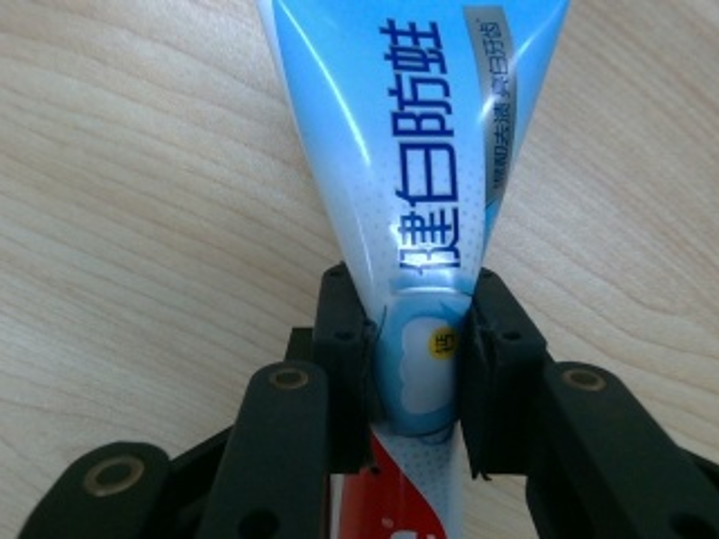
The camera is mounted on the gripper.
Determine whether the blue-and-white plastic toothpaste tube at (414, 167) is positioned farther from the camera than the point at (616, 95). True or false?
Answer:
false
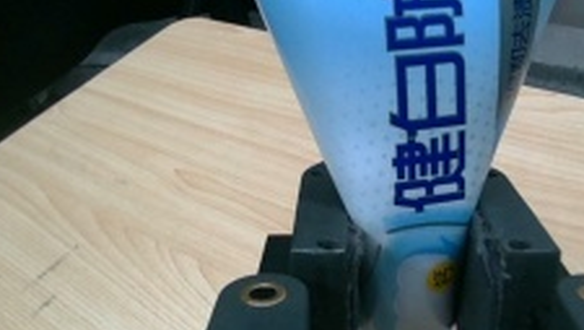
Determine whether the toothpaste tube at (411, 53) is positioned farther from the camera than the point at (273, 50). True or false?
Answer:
false
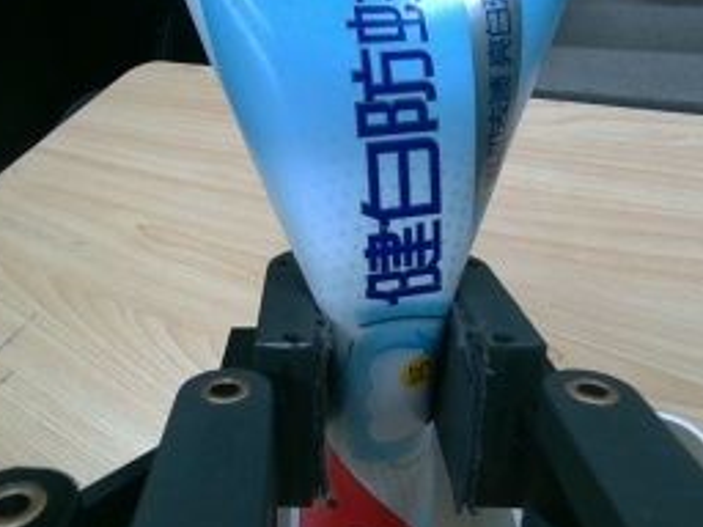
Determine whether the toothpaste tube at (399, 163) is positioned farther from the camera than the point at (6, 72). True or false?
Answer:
false
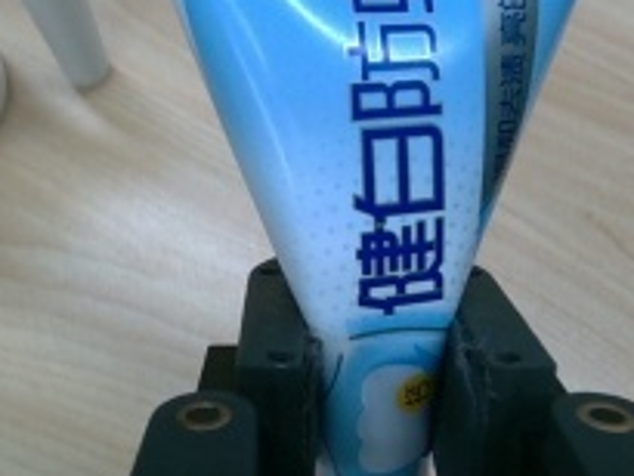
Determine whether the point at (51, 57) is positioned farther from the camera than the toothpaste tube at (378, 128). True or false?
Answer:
true
